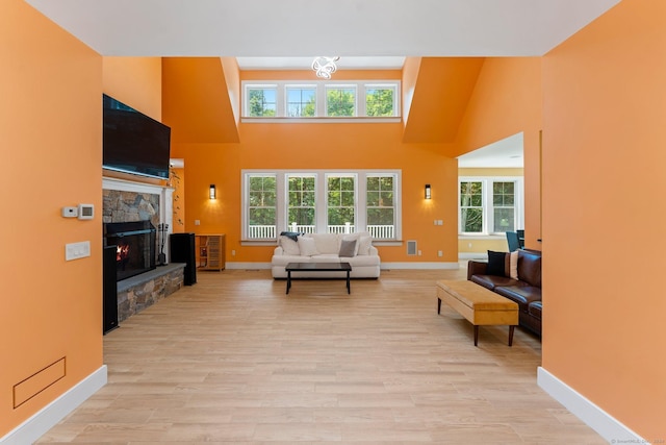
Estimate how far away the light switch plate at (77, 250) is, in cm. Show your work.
Opposite edges: (64, 252), (90, 249)
Actual span ~ 18.4 cm
Span in the image = sqrt((90 - 64)**2 + (252 - 249)**2) = 26 px
Focal length ~ 320 px
Depth = focal length * actual span / span in the image = 320 * 18.4 / 26 = 226.5 cm
